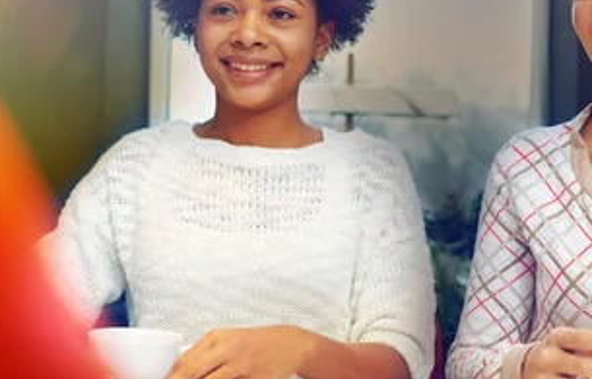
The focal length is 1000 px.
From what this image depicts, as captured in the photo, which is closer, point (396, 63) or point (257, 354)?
point (257, 354)

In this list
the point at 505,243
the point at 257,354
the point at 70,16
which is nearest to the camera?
the point at 257,354

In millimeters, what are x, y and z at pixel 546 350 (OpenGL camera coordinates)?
(224, -144, -889)

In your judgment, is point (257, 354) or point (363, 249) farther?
point (363, 249)

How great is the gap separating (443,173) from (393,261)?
0.46 feet

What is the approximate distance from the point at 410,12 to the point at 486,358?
0.46 m

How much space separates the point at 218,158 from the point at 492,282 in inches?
15.6

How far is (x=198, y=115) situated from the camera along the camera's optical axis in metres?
1.32

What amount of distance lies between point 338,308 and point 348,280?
35mm

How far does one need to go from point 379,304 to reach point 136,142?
39 cm

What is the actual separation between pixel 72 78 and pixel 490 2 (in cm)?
56

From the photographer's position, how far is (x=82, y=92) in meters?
1.34

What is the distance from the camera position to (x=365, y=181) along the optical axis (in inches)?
49.3

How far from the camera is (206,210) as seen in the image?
128cm

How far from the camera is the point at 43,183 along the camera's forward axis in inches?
51.3

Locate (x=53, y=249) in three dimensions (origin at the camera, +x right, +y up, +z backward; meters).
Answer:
(-0.28, -0.07, -1.20)

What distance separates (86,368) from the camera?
14.4 inches

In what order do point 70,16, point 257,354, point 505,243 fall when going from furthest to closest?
point 70,16
point 505,243
point 257,354

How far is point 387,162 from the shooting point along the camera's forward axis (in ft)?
4.13

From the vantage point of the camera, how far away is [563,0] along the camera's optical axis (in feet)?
3.94

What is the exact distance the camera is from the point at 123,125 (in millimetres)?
1328

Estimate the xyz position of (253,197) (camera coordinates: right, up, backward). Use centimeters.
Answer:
(-5, -1, -127)
